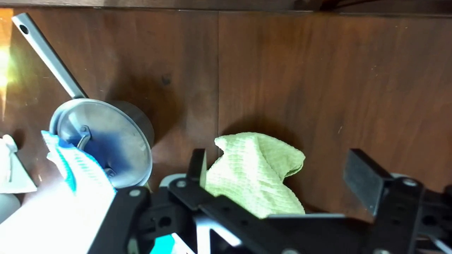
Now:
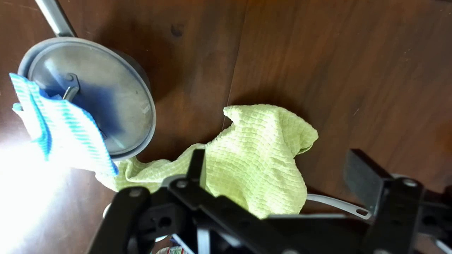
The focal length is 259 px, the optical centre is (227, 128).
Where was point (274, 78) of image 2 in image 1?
[254, 108]
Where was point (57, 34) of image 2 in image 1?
[73, 97]
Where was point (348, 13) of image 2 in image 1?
[307, 43]
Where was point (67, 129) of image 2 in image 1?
[80, 170]
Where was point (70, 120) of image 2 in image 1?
[80, 162]
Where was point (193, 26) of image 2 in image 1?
[179, 74]
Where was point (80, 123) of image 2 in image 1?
[87, 164]
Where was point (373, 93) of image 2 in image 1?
[352, 110]
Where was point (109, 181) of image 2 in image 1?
hidden
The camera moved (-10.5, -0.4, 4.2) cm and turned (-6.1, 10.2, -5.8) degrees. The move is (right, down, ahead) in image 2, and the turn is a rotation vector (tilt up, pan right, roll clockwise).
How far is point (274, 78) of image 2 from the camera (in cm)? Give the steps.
Same point in image 1: (254, 108)
Lens distortion: small
Corrected for the turn = (254, 108) rotated by (6.1, -10.2, 5.8) degrees = (211, 81)
Shift in x = 211 - 274 = -63 px
Pixels from centre = 211 - 227 = -16 px
Depth = (focal length * move right - pixels from centre * move ahead) / shift = (259 * (-10.5) - (-16) * 4.2) / (-63) = (-2719.5 - (-67.2)) / (-63) = -2652.3 / (-63) = 42.1 cm
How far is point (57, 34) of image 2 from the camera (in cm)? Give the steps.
Same point in image 1: (73, 97)
Lens distortion: small
Corrected for the turn = (73, 97) rotated by (6.1, -10.2, 5.8) degrees = (4, 41)
Shift in x = 4 - 57 = -53 px
Pixels from centre = 4 - 227 = -223 px
Depth = (focal length * move right - pixels from centre * move ahead) / shift = (259 * (-10.5) - (-223) * 4.2) / (-53) = (-2719.5 - (-936.6)) / (-53) = -1782.9 / (-53) = 33.6 cm
